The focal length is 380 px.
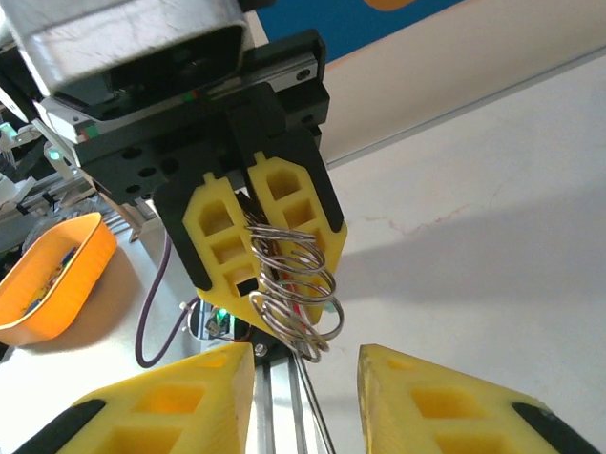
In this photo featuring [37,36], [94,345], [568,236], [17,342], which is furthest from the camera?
[17,342]

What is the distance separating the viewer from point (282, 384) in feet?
1.239

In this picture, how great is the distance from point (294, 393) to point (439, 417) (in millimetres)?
323

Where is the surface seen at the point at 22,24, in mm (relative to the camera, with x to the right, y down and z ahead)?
(-54, -39, 71)

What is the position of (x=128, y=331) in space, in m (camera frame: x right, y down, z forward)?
(-0.247, 0.148, 0.526)

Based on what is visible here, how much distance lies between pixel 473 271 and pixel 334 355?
0.548ft

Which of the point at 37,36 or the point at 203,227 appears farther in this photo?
the point at 203,227

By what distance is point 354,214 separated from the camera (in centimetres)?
52.1

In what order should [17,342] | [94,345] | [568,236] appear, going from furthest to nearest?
1. [17,342]
2. [94,345]
3. [568,236]

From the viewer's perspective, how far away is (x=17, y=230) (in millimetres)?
1000

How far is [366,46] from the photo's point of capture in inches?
23.86

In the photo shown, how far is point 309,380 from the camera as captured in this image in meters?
0.370

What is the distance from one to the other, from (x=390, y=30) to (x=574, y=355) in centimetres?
51.8

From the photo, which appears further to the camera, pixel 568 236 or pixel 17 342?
pixel 17 342

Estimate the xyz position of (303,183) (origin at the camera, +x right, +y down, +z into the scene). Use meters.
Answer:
(0.000, -0.015, 0.131)

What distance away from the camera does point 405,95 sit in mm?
672

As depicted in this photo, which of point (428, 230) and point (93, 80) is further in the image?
point (428, 230)

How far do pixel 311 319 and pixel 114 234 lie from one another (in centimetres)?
72.0

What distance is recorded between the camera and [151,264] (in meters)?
0.622

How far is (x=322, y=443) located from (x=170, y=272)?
364mm

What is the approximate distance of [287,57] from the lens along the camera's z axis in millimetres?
138

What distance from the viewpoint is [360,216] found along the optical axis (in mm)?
513

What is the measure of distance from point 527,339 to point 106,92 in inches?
14.01
